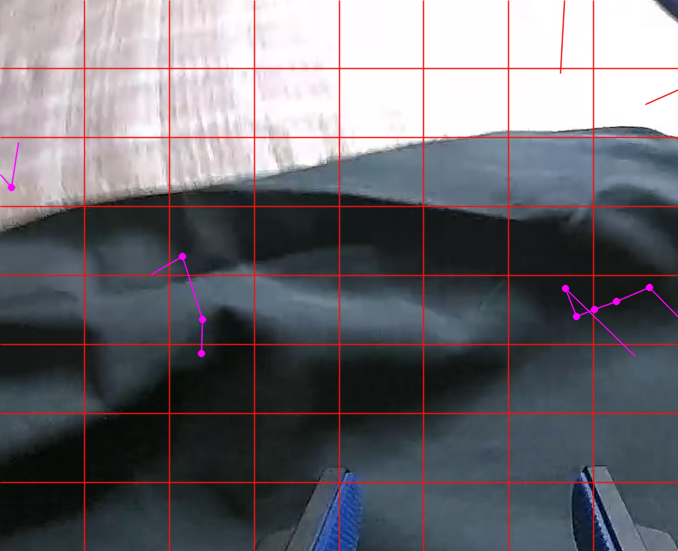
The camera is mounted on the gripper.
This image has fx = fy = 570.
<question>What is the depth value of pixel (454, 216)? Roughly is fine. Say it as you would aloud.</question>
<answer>twenty centimetres</answer>
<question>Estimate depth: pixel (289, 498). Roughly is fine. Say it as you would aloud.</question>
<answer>eighteen centimetres</answer>
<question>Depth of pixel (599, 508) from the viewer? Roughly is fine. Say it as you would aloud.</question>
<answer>nine centimetres</answer>
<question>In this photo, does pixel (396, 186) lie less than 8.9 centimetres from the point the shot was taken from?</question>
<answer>no</answer>
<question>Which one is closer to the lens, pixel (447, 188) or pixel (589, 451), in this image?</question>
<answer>pixel (589, 451)</answer>
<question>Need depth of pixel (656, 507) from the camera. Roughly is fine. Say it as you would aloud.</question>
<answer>sixteen centimetres</answer>
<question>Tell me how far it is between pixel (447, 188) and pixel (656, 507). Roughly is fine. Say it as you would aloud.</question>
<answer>fourteen centimetres</answer>
